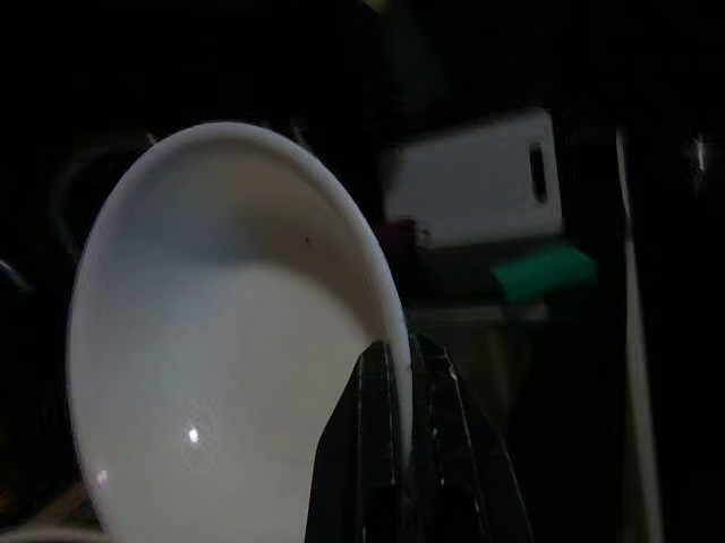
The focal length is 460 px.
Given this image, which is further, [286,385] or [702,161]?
[702,161]

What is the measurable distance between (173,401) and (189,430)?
0.011m

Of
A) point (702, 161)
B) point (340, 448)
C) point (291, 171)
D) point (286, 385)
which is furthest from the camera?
point (702, 161)

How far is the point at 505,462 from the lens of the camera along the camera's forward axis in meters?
0.070

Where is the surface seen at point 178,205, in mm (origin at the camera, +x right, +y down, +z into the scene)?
(-57, -19, 138)

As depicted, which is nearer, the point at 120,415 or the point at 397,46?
the point at 120,415

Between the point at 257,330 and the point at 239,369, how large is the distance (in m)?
0.014

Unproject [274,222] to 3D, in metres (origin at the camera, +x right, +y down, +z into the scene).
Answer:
(-0.027, -0.014, 0.135)

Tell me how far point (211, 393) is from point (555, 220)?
71.7 centimetres

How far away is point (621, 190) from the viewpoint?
73.6 cm

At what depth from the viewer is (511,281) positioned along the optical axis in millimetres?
550

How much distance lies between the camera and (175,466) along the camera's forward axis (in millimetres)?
145

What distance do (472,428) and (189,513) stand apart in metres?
0.107

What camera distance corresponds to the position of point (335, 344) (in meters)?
0.131

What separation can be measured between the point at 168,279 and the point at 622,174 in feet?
2.517

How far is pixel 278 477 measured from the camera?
0.452 ft

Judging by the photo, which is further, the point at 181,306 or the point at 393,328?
the point at 181,306

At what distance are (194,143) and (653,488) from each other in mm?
1072

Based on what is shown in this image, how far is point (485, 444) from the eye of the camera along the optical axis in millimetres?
72

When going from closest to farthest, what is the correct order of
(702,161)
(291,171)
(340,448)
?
(340,448)
(291,171)
(702,161)

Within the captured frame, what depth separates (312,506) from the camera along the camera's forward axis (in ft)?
0.220

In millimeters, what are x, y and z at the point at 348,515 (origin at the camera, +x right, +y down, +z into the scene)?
(-3, 35, 65)

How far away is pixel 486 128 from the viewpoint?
810 millimetres
